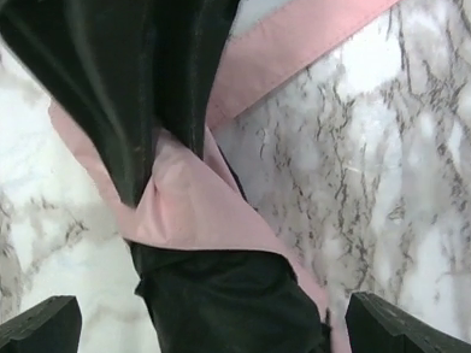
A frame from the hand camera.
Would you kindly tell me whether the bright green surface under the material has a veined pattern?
It's veined, but whitish with grey, not green.
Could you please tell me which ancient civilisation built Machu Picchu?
Machu Picchu was built by the Inca civilisation in the fifteenth century.
I need to know whether the point at pixel (x=325, y=25) is less than 30 centimetres from the hand's fingertips.
Yes
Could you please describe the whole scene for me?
Pink and black pieces of smooth, flexible material lie overlapping and folded on a pale, marble-patterned surface with grey veins. Dark gripper fingertips can be seen at the two lower corners of the view.
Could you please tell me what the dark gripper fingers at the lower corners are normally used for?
Grasping and holding objects.
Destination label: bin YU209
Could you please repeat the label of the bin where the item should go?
YU209
